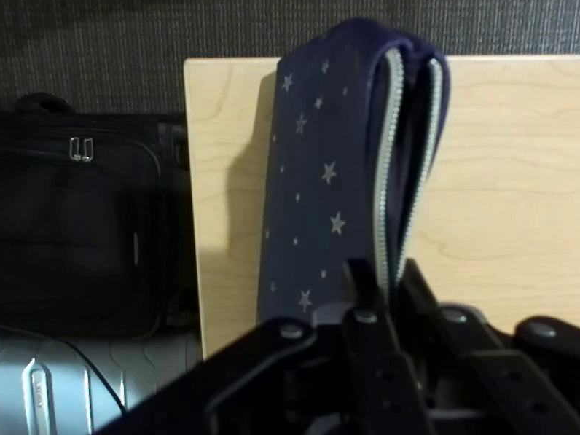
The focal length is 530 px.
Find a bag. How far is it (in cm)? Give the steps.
Position in the image: (25, 209)
Edges: (18, 323), (33, 94)
Size in the image = √((33 - 18)² + (323 - 94)²) = 229 px
Real size ≈ 36.9 cm
Depth = focal length × real size / size in the image = 530 × 36.9 / 229 = 85.4 cm
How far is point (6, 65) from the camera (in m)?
0.973
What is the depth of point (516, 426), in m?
0.085
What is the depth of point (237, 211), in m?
0.287
